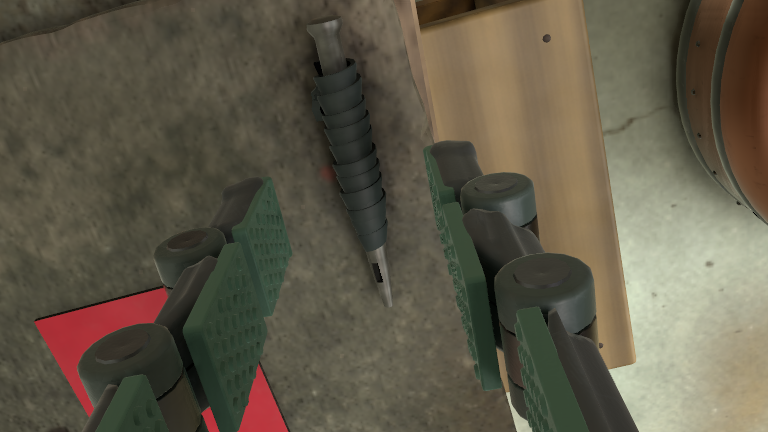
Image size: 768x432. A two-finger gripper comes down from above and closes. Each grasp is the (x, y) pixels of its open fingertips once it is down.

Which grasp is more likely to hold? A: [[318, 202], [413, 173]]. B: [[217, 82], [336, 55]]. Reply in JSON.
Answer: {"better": "A", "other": "finger_hits_object"}

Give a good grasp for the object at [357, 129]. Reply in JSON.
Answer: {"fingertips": [[303, 181], [417, 157]]}

